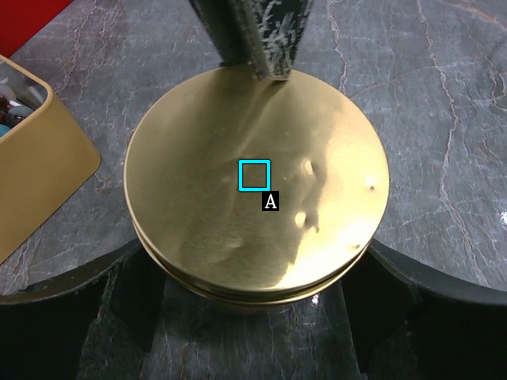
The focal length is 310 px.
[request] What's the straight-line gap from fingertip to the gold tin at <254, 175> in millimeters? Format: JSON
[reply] {"value_mm": 61}
